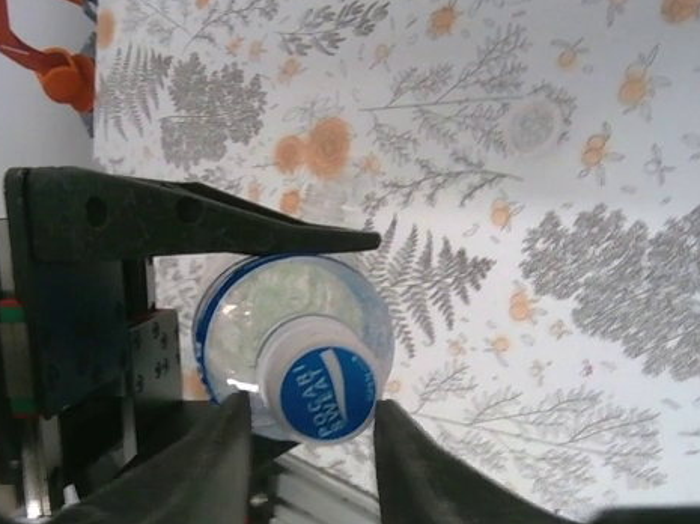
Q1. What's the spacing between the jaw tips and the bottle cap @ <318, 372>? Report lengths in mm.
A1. 11 mm

